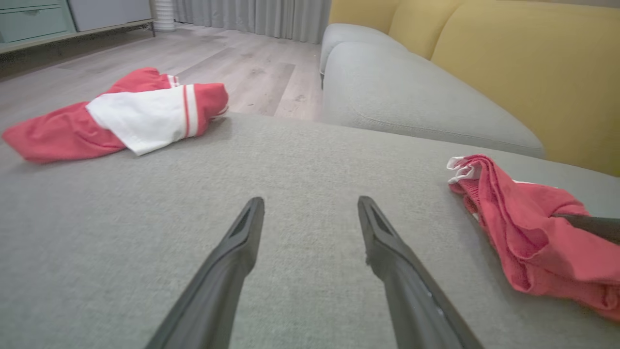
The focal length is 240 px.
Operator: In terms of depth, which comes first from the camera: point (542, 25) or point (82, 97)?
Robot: point (542, 25)
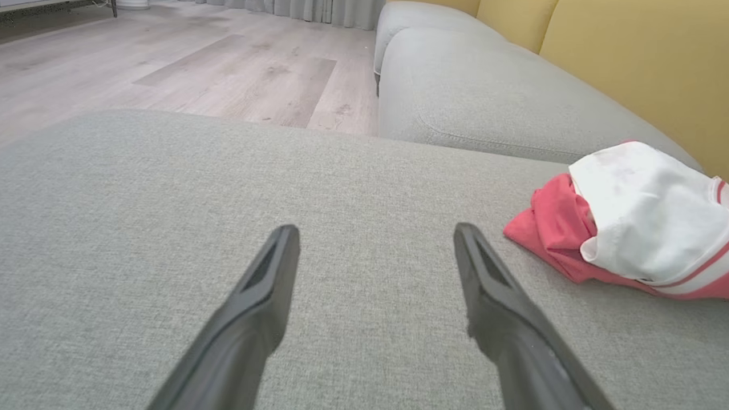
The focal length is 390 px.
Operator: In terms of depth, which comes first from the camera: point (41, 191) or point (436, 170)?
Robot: point (41, 191)
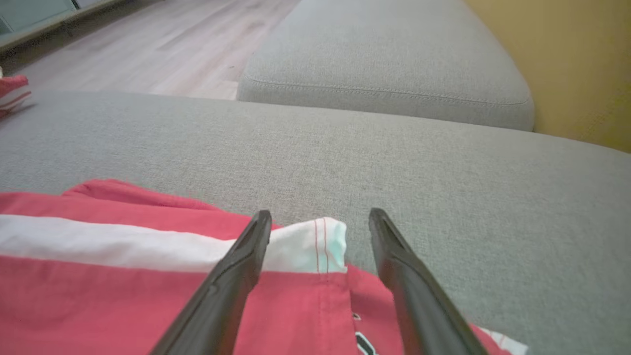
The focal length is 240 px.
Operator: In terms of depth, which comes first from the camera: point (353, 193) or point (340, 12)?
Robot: point (353, 193)
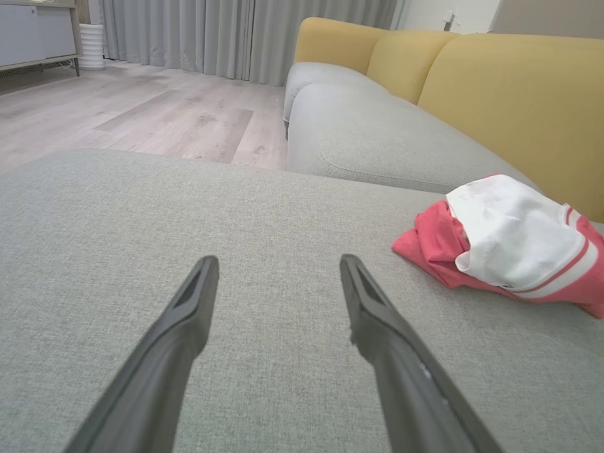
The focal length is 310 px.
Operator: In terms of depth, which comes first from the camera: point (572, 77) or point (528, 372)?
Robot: point (528, 372)
